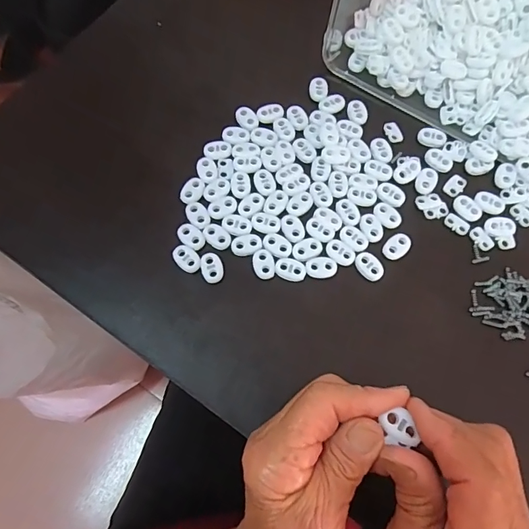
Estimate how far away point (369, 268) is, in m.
0.31
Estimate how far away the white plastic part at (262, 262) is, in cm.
30.9
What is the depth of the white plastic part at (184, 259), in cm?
31.0
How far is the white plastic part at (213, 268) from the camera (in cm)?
30.9
